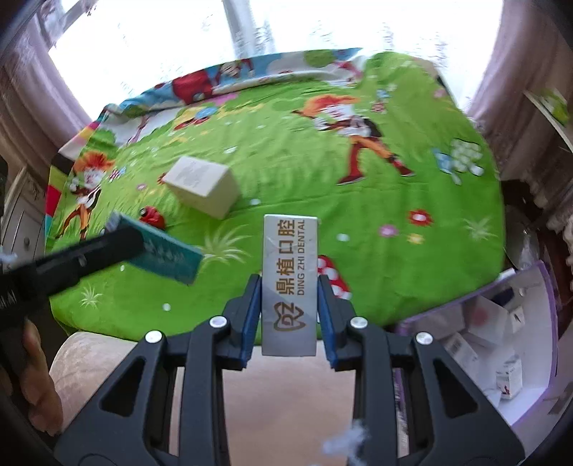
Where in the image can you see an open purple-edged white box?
(501, 341)

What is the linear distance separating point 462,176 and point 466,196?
0.034 meters

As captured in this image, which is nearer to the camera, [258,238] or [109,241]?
[109,241]

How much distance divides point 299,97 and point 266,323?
45.6 centimetres

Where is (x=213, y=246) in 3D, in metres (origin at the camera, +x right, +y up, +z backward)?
(-0.094, -0.028, -0.261)

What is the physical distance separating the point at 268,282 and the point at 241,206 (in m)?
0.189

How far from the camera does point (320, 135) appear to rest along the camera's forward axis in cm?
34.1

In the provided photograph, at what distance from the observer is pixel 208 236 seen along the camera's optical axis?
0.884ft

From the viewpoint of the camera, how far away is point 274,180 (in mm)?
301

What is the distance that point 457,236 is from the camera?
0.220 metres

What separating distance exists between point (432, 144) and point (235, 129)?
0.345m

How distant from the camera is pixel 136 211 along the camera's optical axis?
0.310m

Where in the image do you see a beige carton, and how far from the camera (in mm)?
(204,185), 243 mm

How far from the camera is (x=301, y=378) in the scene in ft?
0.465

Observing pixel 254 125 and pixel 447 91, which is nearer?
pixel 447 91

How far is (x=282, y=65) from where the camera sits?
47.8 centimetres

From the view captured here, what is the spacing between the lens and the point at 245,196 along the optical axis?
292 millimetres

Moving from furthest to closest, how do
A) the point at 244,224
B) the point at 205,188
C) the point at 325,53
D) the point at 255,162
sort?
the point at 325,53 > the point at 255,162 > the point at 244,224 > the point at 205,188

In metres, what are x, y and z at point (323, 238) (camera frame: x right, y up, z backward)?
(0.038, -0.017, -0.250)
